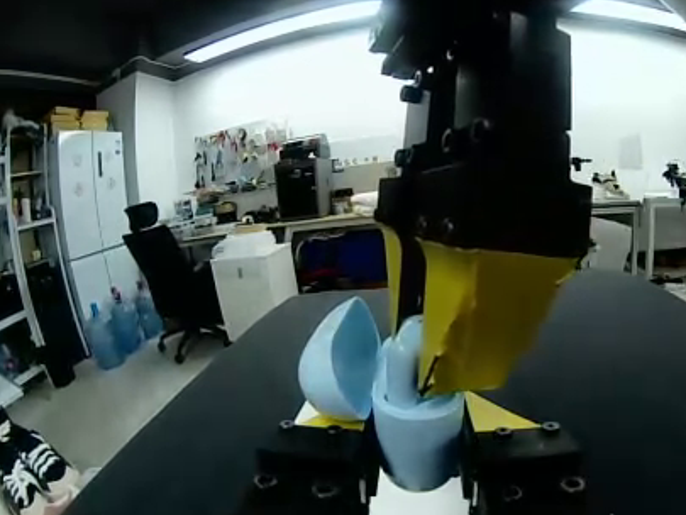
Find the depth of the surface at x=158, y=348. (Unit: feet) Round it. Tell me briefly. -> Depth: 8 ft.
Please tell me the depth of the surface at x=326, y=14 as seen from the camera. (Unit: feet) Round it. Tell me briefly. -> Estimated at 8 ft.
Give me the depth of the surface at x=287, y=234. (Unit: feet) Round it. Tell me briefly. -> Looks like 9 ft.
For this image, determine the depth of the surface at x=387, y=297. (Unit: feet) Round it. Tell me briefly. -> I'd say 2 ft.
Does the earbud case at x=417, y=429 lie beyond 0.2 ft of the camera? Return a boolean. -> True
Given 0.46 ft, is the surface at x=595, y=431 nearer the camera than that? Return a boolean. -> False
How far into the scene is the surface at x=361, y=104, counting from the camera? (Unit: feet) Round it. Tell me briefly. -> Looks like 10 ft.
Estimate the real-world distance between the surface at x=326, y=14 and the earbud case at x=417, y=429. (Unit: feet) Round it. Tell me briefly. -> My estimate is 10 ft.
